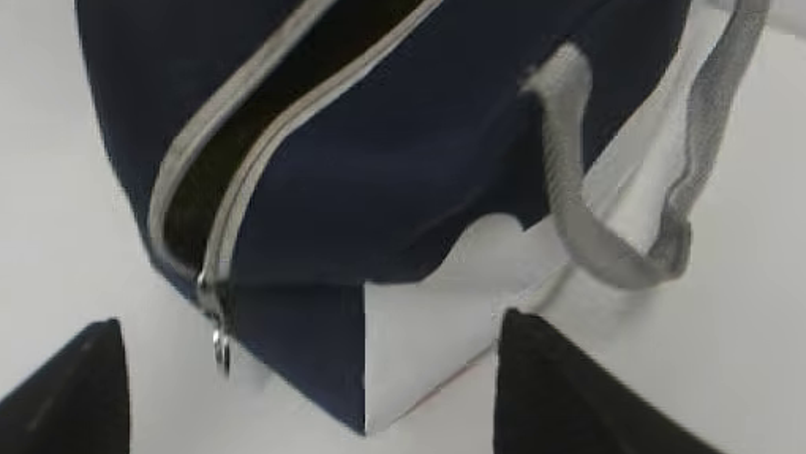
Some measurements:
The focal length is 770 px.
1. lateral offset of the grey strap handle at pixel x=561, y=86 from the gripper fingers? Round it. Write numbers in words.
right by six centimetres
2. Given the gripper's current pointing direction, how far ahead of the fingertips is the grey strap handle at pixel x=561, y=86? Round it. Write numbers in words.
eight centimetres
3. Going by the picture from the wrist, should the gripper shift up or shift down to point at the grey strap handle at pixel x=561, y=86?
up
